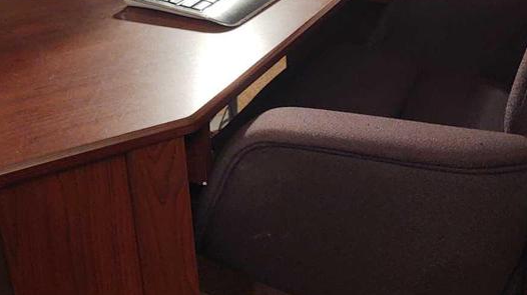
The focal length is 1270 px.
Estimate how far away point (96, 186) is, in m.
1.64
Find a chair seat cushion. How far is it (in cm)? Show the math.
Location: (386, 90)
Edge pixels: (275, 80), (506, 99)
Apparent size = sqrt((506 - 275)**2 + (99 - 80)**2) = 232 px
Actual size ~ 39.5 cm
Depth = focal length * actual size / apparent size = 1270 * 39.5 / 232 = 216.2 cm
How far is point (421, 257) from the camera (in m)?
1.76
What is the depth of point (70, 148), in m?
1.61
